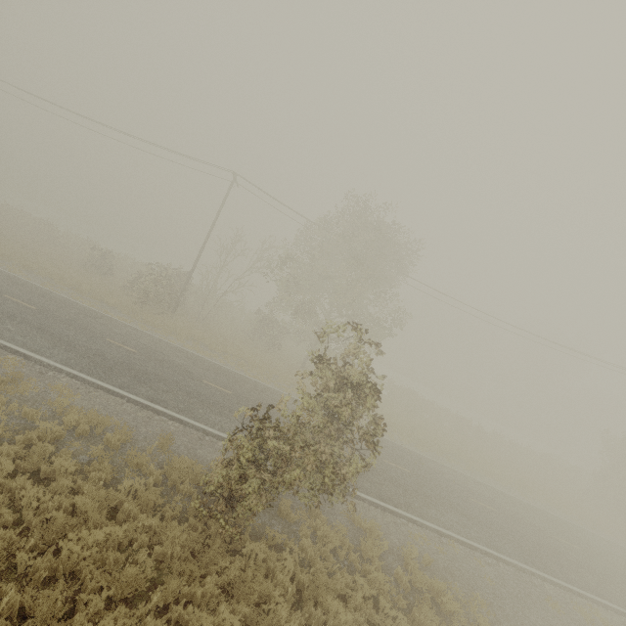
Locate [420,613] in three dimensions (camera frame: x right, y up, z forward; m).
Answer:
(2.81, -7.90, 8.22)

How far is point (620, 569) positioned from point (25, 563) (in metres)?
25.2

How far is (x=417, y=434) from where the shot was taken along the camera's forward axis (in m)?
22.8

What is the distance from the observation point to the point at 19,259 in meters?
20.8

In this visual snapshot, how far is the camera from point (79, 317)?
16094 millimetres

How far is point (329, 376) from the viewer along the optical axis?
8641 mm

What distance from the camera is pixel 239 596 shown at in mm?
6734

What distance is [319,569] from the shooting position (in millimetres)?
8234

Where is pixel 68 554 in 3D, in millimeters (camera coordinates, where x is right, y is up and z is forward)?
(-4553, -4499, 5840)

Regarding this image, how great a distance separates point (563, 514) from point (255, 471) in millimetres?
24942

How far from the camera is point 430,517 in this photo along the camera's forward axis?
1292cm

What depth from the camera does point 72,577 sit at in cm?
590

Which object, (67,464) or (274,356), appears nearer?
(67,464)

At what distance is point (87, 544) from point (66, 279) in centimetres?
2090

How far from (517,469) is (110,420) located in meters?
29.8

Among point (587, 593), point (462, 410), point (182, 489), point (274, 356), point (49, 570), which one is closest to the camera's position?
point (49, 570)

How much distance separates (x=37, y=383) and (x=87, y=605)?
7.52 meters

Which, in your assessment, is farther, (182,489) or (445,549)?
(445,549)

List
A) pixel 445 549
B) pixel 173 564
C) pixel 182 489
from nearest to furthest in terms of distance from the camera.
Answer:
pixel 173 564, pixel 182 489, pixel 445 549

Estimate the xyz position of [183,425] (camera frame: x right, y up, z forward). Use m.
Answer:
(-4.80, -4.19, 11.60)

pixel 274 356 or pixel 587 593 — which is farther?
pixel 274 356

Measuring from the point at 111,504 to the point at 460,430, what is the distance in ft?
99.4

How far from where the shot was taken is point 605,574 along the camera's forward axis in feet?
49.1
